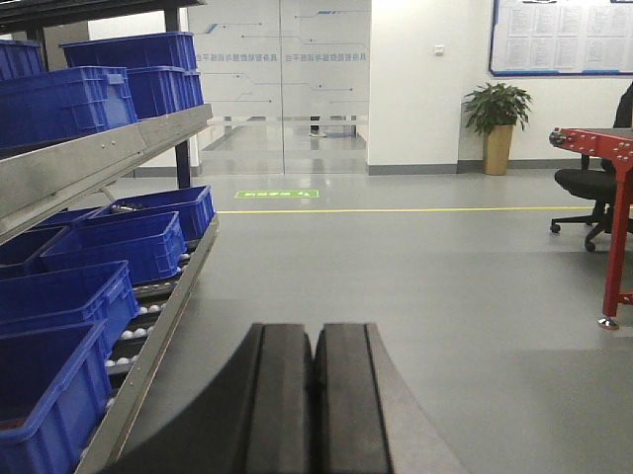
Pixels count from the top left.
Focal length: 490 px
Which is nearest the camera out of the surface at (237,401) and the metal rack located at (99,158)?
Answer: the surface at (237,401)
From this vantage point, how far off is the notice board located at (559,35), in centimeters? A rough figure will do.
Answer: around 521 centimeters
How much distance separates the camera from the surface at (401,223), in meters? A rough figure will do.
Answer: around 3.57 meters
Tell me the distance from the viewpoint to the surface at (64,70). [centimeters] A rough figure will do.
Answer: around 105 centimeters
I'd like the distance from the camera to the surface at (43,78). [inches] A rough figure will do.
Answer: around 43 inches
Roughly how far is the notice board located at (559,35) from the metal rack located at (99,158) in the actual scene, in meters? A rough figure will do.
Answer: around 5.56 meters
